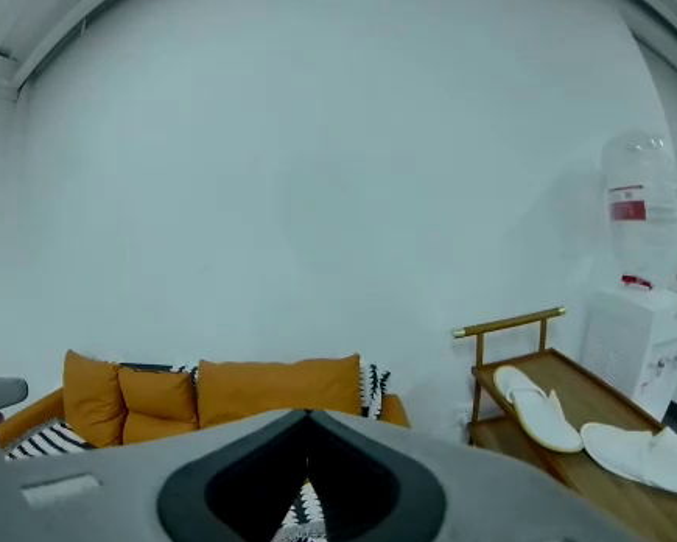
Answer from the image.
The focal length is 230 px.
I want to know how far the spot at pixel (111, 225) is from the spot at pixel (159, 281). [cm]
34.8
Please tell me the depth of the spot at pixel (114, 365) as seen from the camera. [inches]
25.3
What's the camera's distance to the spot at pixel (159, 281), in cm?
71.6
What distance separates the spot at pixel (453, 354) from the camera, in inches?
28.2
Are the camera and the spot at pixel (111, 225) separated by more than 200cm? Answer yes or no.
No.
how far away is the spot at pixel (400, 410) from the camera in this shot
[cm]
64.4
